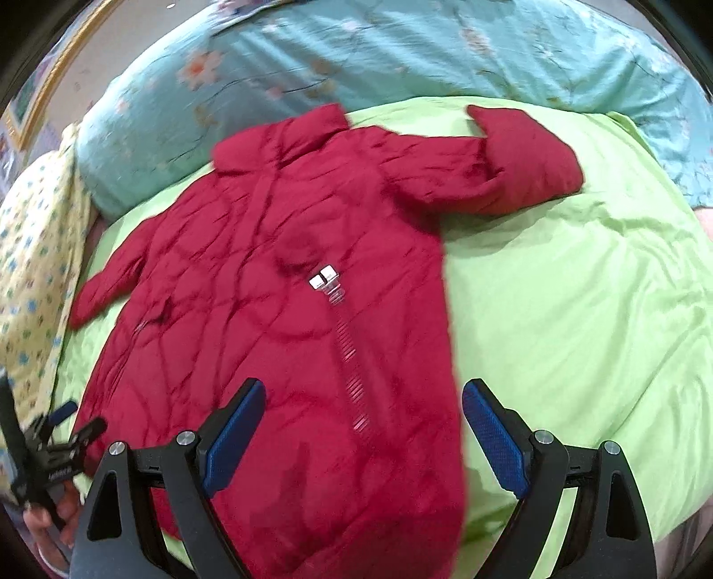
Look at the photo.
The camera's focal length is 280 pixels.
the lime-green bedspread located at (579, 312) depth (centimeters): 19.2
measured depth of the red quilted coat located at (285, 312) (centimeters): 26.1
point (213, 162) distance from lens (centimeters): 42.2
